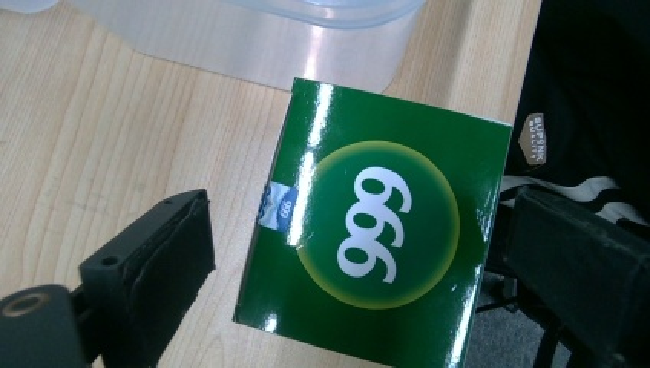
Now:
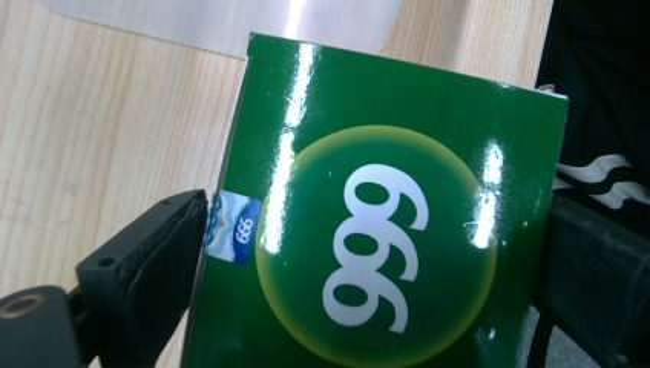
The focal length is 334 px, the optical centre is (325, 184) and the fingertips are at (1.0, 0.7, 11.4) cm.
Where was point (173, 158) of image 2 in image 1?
[220, 165]
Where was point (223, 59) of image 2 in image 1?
[262, 88]
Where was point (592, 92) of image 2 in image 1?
[578, 121]
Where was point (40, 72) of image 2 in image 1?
[122, 97]
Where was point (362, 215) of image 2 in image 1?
[366, 201]
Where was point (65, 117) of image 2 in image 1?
[138, 131]
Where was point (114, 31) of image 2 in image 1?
[179, 66]
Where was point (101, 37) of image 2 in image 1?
[170, 70]
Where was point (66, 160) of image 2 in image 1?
[137, 164]
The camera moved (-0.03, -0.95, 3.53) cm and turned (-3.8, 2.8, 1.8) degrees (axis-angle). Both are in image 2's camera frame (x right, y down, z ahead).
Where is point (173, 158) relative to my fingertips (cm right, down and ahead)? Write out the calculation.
Same point in image 1: (220, 165)
Lens distortion: small
With the camera's turn undone = (220, 165) rotated by (3.8, -2.8, -1.8) degrees = (200, 146)
Disparity in x = 200 − 173 = 27 px
Pixels from centre = 200 − 325 = -125 px
Depth = (focal length × move right − pixels from centre × move ahead) ÷ disparity = (334 × (-0.03) − (-125) × 3.53) ÷ 27 = (-10.02 − (-441.25)) ÷ 27 = 431.23 ÷ 27 = 16.0 cm
Right of the camera = (x − centre x) × depth ÷ focal length = (173 − 325) × 16.0 ÷ 334 = -7.3 cm
Down from the camera = (y − centre y) × depth ÷ focal length = (158 − 184) × 16.0 ÷ 334 = -1.2 cm
From the fingertips = (right, down, depth) − fingertips = (-7.3, -1.2, 16.0) − (1.0, 0.7, 11.4) = (-8.3, -1.9, 4.6) cm
Between the fingers? no
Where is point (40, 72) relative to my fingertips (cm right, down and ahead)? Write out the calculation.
Same point in image 1: (122, 97)
Lens distortion: small
With the camera's turn undone = (122, 97) rotated by (3.8, -2.8, -1.8) degrees = (91, 77)
Disparity in x = 91 − 40 = 51 px
Pixels from centre = 91 − 325 = -234 px
Depth = (focal length × move right − pixels from centre × move ahead) ÷ disparity = (334 × (-0.03) − (-234) × 3.53) ÷ 51 = (-10.02 − (-826.02)) ÷ 51 = 816 ÷ 51 = 16.0 cm
Right of the camera ≈ -13.8 cm
Down from the camera ≈ -5.4 cm
From the fingertips = (right, down, depth) − fingertips = (-13.8, -5.4, 16.0) − (1.0, 0.7, 11.4) = (-14.8, -6.1, 4.6) cm
Between the fingers? no
